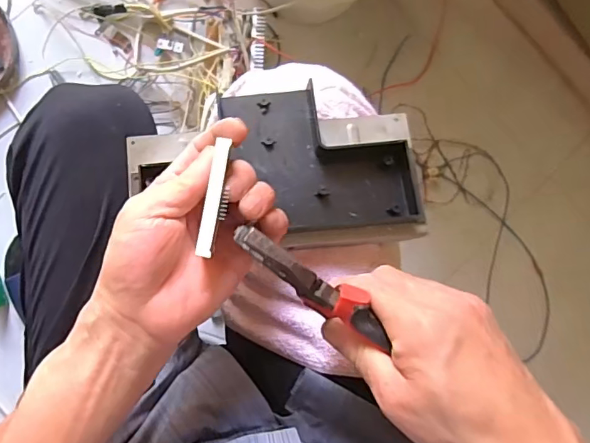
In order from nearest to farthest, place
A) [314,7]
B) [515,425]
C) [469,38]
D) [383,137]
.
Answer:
[515,425] → [383,137] → [314,7] → [469,38]

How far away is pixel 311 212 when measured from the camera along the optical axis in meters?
0.41

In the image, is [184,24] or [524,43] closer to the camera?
[184,24]

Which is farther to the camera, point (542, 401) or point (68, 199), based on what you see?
point (68, 199)

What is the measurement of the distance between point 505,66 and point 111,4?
0.66 meters

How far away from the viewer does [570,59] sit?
0.88m

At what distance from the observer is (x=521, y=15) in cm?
88.4

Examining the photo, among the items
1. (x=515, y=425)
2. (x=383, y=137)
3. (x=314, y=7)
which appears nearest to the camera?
(x=515, y=425)

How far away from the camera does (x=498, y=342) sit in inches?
12.12

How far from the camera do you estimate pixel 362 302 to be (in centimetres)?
30.5

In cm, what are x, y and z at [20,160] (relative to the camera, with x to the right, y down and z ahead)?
(-23.2, -5.2, 38.8)

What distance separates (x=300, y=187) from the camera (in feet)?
1.34

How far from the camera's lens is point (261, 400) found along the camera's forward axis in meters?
0.41

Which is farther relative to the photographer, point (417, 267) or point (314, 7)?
point (417, 267)

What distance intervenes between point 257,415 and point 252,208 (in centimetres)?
19.1

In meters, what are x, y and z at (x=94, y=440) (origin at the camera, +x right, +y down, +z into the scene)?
(-0.125, 0.135, 0.303)

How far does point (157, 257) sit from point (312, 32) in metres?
0.65

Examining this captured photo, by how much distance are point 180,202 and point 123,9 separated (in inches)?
22.65

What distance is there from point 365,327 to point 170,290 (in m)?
0.12

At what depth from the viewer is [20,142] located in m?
0.39

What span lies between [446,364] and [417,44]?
69.9cm

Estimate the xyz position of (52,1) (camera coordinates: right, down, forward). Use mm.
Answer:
(-383, -348, 720)

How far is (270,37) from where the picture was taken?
807 mm
